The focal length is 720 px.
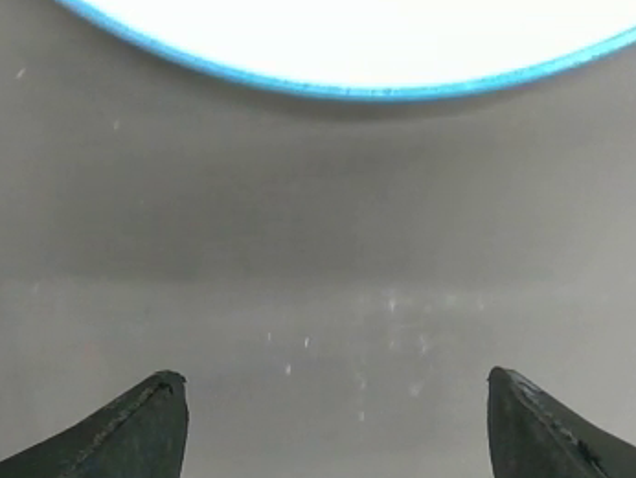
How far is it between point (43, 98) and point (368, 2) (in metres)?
0.07

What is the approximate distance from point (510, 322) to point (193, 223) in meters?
0.08

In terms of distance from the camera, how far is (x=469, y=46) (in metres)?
0.14

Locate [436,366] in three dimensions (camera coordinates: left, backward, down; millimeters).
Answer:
(-30, -178, 32)

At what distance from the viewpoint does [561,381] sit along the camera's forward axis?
0.584 feet

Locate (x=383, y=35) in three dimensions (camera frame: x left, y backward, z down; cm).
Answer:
(-1.2, -13.8, -3.8)

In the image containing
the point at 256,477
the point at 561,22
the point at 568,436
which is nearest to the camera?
the point at 568,436

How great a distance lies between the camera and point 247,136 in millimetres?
160

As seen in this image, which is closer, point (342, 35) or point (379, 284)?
point (342, 35)

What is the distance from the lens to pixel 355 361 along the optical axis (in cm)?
17.9

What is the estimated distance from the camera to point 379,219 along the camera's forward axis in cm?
16.6

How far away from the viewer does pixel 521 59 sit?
0.446ft

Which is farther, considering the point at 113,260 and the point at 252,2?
the point at 113,260

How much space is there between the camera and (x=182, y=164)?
163 mm

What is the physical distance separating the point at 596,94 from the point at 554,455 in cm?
8.5

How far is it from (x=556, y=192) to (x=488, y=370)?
48mm

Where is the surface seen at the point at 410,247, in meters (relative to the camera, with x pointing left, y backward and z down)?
(-0.022, -0.167, 0.002)

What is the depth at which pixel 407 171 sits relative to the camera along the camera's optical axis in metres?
0.16

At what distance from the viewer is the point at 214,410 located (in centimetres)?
18.6

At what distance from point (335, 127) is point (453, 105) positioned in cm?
2.6

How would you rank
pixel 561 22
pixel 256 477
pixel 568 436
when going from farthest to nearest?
pixel 256 477 > pixel 561 22 > pixel 568 436

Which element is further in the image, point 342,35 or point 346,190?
point 346,190
